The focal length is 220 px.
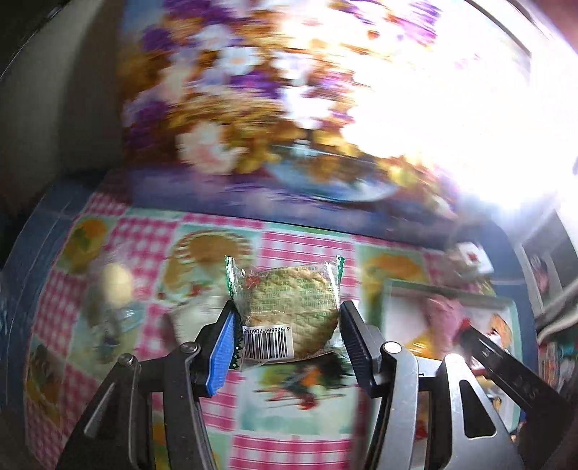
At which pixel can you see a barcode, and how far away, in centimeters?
(268, 344), 9.5 centimeters

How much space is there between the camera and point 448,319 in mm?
202

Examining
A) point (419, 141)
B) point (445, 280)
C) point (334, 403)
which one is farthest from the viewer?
point (445, 280)

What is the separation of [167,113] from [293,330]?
0.921 ft

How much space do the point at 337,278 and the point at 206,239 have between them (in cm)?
21.1

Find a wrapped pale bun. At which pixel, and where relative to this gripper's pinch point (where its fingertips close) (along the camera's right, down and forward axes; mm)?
(116, 286), offset (-196, 8, 64)

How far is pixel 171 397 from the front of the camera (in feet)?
0.153

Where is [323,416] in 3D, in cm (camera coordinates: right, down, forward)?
(3.6, 17.0, 17.5)

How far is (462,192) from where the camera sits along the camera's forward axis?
9.42 inches

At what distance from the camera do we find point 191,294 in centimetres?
23.6

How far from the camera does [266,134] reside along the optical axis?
0.748ft

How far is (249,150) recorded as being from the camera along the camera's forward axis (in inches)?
9.54

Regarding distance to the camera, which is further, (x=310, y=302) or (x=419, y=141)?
(x=419, y=141)

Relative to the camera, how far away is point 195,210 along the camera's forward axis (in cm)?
30.2

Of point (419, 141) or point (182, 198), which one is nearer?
point (419, 141)

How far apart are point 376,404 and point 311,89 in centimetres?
32.6

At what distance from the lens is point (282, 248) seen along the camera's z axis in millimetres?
283

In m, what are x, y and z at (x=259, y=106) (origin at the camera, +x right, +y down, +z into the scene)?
(-0.031, -0.156, 0.207)

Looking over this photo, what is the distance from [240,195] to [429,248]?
0.997ft
